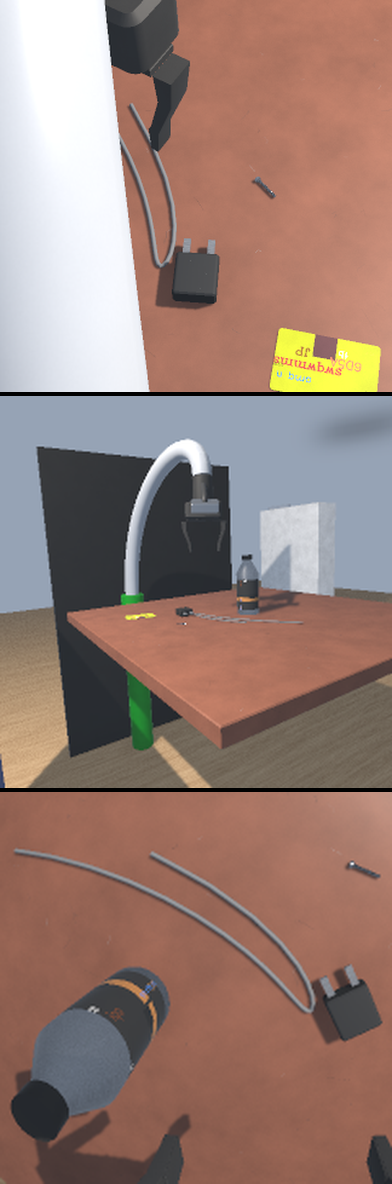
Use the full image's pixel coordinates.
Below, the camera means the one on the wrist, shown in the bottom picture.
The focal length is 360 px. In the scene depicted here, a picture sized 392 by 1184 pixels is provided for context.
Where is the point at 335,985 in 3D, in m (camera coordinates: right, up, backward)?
(0.116, 0.003, -0.283)

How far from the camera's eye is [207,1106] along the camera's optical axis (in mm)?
344

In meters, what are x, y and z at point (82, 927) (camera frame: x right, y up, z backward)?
(-0.102, 0.056, -0.311)

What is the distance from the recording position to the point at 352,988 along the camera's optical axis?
0.873ft

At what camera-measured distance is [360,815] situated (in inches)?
9.38

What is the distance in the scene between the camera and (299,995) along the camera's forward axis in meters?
0.292

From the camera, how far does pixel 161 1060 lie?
1.104 feet

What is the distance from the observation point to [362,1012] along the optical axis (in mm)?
265

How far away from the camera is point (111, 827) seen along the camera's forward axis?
280mm

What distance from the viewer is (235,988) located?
0.301 metres

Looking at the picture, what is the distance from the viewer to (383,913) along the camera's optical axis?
0.257m
